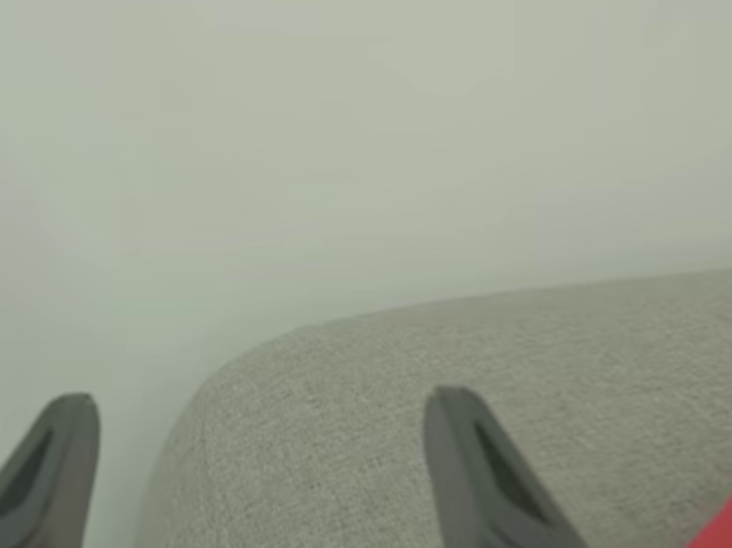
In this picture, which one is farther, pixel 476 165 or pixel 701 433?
pixel 476 165

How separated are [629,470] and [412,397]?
0.076m

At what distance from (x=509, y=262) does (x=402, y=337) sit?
0.585ft

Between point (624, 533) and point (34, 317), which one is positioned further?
point (34, 317)

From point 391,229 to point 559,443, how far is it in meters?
0.225

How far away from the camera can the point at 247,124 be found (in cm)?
42.4

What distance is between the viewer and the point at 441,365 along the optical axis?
12.54 inches

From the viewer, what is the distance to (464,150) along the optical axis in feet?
1.525

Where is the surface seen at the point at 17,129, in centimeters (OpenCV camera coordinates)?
(-16.8, -7.2, 39.3)

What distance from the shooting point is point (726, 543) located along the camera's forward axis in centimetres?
17.1

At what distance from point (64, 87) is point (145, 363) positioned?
0.165 m

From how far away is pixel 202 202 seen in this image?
1.437 ft

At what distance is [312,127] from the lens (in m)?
0.435

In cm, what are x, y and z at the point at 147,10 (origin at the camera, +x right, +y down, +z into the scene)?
(-10.0, -12.0, 38.6)

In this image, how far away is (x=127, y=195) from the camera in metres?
0.424

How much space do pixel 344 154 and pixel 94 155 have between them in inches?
5.05

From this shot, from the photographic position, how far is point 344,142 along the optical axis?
1.457ft

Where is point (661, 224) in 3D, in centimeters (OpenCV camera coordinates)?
(16.7, -2.6, 52.2)

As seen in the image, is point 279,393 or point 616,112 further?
point 616,112

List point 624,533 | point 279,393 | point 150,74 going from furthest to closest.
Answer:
point 150,74 > point 279,393 > point 624,533

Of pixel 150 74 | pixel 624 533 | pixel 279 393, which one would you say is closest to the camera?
pixel 624 533

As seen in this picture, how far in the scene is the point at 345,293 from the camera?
1.604ft

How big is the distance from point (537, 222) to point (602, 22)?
10.7 centimetres
